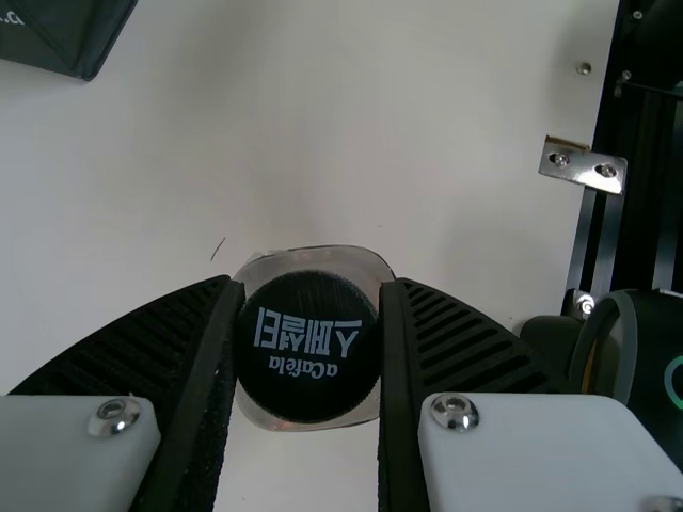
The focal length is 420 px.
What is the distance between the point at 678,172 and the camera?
34.7cm

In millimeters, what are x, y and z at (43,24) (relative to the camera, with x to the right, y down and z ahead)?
(-249, -189, 345)

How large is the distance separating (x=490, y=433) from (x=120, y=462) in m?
0.055

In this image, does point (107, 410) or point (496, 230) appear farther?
point (496, 230)

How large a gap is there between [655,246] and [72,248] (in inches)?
19.01

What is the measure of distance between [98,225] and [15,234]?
0.074 m

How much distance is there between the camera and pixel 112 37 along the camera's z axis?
39.7cm

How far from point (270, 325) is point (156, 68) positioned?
1.246 feet

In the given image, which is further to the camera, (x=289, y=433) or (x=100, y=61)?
(x=100, y=61)

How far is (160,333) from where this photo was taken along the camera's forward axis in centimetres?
9.5

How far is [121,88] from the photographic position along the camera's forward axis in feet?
1.280

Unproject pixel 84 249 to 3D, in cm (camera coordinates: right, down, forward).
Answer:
(-21.8, 0.0, 35.1)

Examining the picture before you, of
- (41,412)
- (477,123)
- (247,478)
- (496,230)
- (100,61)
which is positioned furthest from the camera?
(100,61)

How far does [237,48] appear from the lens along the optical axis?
15.58 inches

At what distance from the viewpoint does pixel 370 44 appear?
0.390 m

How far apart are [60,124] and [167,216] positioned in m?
0.145

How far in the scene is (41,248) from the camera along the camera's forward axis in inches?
13.88

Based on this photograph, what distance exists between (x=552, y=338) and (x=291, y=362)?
230 mm

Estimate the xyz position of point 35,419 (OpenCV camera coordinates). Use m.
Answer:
(-0.049, 0.027, 0.066)

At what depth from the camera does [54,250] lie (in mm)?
352

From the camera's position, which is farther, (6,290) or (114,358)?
(6,290)

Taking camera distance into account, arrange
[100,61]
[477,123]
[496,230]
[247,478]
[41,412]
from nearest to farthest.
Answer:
[41,412], [247,478], [496,230], [477,123], [100,61]

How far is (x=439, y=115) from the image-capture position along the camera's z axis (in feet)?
1.207
